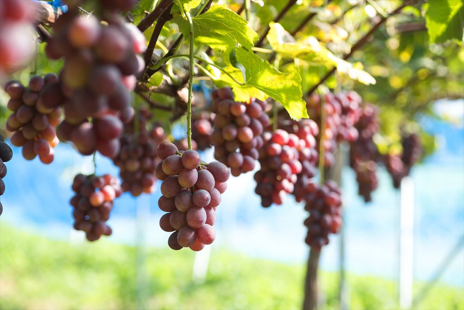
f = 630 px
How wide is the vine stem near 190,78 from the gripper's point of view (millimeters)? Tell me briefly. The vine stem near 190,78 measures 4 mm across.
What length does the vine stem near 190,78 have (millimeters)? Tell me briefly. The overall length of the vine stem near 190,78 works out to 133 mm.
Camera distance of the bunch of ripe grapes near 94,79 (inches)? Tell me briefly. The bunch of ripe grapes near 94,79 is at a depth of 16.9 in.
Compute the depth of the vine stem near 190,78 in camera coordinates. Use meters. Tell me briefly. From where the picture was taken, the vine stem near 190,78 is about 0.606 m away.
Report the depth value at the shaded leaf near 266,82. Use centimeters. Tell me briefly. From where the picture was taken, the shaded leaf near 266,82 is about 71.7 cm away.
